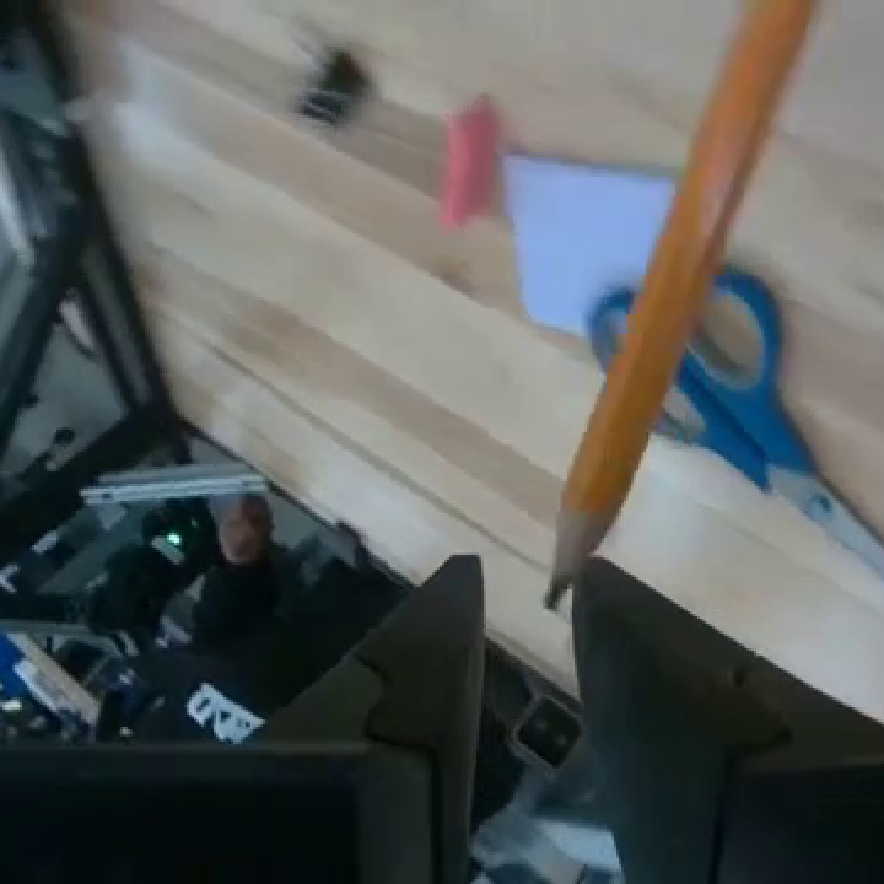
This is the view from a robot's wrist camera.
Keeping the blue-handled scissors seen at [740, 428] visible while masking the pink eraser seen at [475, 124], from which side of the image should a card slide in: right or left?
=> left
If the arm adds an item to the right end of the row formed by the pink eraser seen at [475, 124] and the blue-handled scissors seen at [740, 428], which one does it go next to, the pink eraser seen at [475, 124] or the blue-handled scissors seen at [740, 428]?
=> the blue-handled scissors
